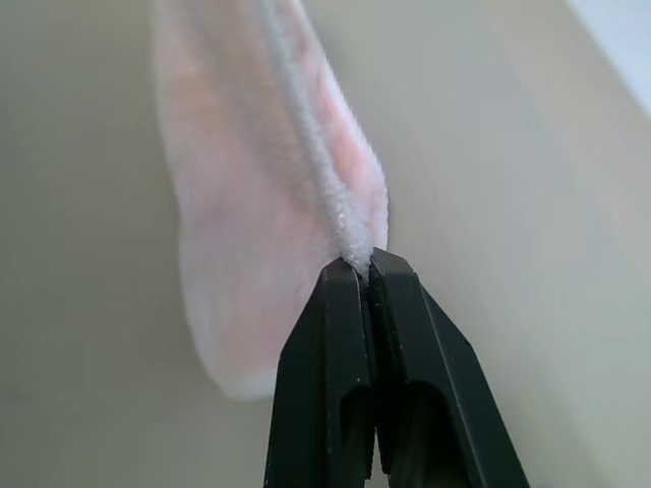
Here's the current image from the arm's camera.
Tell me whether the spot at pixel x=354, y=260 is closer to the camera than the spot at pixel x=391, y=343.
no
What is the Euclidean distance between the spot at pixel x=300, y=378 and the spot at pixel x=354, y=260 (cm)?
About 3.1 centimeters apart.
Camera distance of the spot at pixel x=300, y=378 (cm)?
That's 6.1 centimeters.
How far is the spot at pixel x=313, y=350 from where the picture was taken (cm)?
The camera is 6.5 centimeters from the spot at pixel x=313, y=350.
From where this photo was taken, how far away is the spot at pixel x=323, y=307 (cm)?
It's about 7.2 centimeters away.
